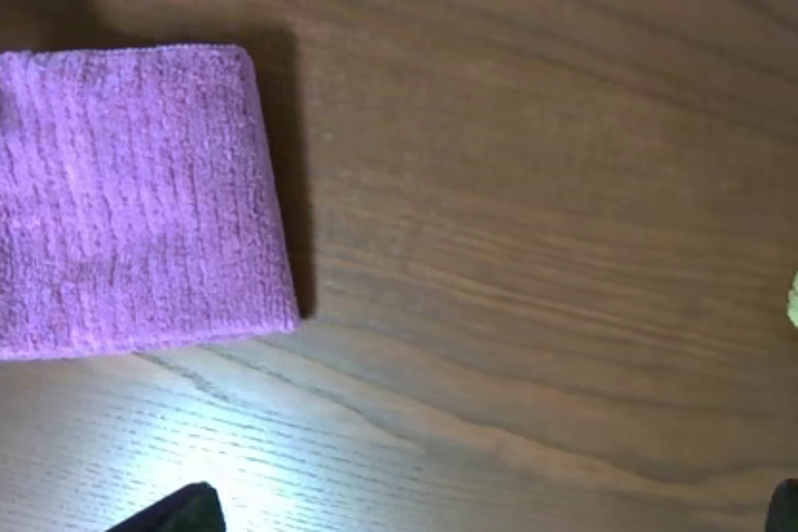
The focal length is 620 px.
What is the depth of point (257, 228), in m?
0.271
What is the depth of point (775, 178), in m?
0.295
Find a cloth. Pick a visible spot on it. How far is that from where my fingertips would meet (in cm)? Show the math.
Where the fingertips would meet: pixel (484, 529), depth: about 9.5 cm
Cloth: pixel (81, 205), depth: about 26.2 cm
Forward = object depth - fingertip depth = 26.2 - 9.5 = 16.7 cm
Right of the fingertips: about -17.2 cm
Down from the fingertips: about -7.5 cm
Distance = sqrt(forward^2 + right^2 + down^2) = sqrt(16.7^2 + (-17.2)^2 + (-7.5)^2) = 25.1 cm
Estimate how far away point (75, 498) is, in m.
0.310
